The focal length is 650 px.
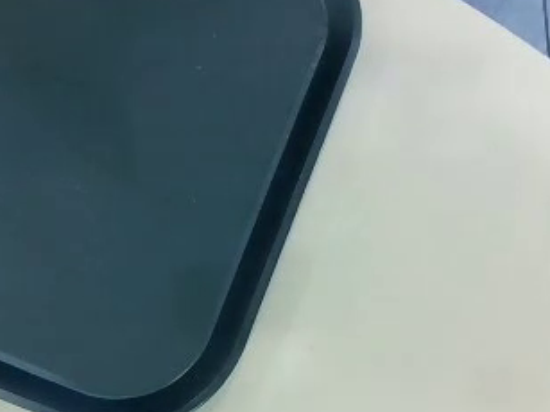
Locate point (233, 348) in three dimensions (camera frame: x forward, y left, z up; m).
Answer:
(0.285, 0.018, -0.064)

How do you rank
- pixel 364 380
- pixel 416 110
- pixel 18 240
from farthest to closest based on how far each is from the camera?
pixel 416 110, pixel 364 380, pixel 18 240

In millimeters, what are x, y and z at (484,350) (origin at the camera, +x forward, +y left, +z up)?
(335, -115, -77)

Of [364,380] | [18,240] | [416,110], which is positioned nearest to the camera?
[18,240]

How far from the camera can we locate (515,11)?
1.41 metres

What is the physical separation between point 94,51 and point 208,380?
0.16m

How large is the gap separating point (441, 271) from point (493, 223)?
0.04 metres

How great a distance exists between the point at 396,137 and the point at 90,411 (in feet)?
0.67

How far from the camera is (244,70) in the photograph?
12.40 inches

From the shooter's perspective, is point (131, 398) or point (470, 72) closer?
point (131, 398)

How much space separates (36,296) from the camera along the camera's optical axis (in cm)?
27.7

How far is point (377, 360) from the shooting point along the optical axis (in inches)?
12.53

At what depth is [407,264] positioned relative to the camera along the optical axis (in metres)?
0.33

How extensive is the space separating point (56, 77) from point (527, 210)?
0.859ft

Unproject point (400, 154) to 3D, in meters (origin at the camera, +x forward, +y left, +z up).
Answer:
(0.336, -0.065, 0.027)

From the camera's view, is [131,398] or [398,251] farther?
[398,251]

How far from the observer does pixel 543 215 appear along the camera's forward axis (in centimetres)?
35.6

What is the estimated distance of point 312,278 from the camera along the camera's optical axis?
1.033 feet

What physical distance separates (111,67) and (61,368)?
143 millimetres

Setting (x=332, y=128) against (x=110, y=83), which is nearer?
(x=110, y=83)

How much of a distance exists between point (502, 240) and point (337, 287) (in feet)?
0.34

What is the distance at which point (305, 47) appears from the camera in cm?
32.5

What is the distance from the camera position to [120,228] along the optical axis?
291 mm
